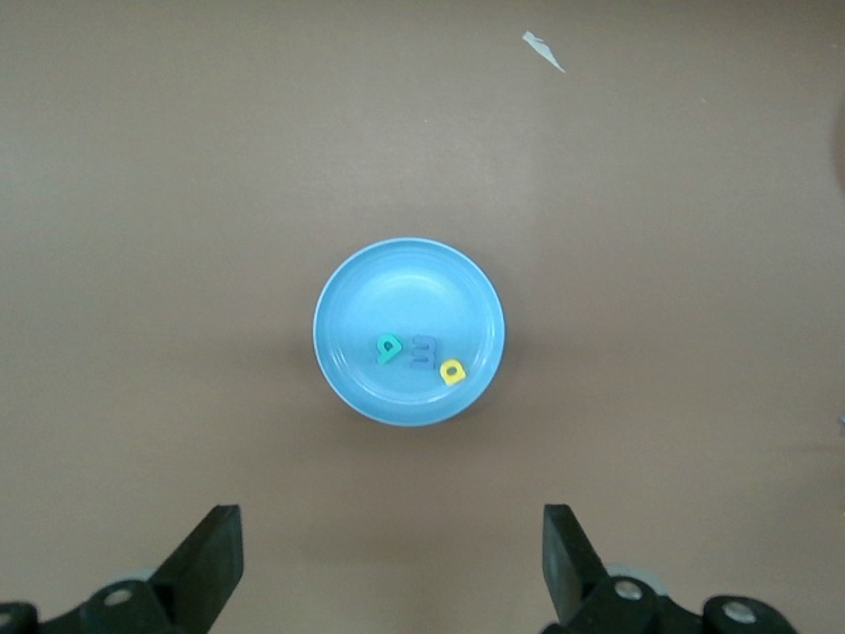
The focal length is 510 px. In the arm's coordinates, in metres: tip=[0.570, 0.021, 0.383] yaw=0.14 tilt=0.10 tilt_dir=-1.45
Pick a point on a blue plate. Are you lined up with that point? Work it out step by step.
Blue plate: pixel (409, 320)
Spot straight below the gripper: (417, 314)
Gap right in the picture ≈ -0.008 m
Gap up in the picture ≈ -0.007 m
Picture right, in the arm's axes = (cos(yaw), sin(yaw)) = (cos(0.14), sin(0.14)) = (0.990, 0.140)
Picture up, in the arm's axes = (-sin(yaw), cos(yaw)) = (-0.140, 0.990)
Move = gap right · picture right + gap up · picture up = -0.008 · (0.990, 0.140) + (-0.007) · (-0.140, 0.990) = (-0.007, -0.008) m
Goal = tip + move = (0.570, 0.021) + (-0.007, -0.008) = (0.563, 0.013) m
Distance to move = √((-0.007)² + (-0.008)²) = 0.011 m
Lined up (within 0.02 m)? 0.011 < 0.02, so yes
